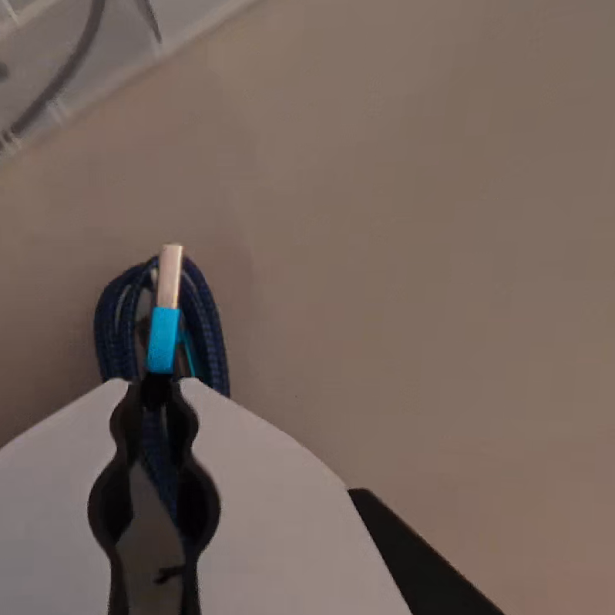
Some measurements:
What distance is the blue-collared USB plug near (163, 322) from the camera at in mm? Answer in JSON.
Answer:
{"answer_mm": 132}
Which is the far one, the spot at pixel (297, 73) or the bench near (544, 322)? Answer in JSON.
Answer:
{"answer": "spot at pixel (297, 73)"}
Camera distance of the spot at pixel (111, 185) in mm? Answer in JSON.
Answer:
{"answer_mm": 241}
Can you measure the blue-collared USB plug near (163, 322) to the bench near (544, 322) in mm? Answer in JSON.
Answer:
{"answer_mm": 121}
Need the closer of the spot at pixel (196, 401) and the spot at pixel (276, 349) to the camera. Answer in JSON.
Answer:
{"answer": "spot at pixel (196, 401)"}
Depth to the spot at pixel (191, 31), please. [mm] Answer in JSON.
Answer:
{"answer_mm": 260}
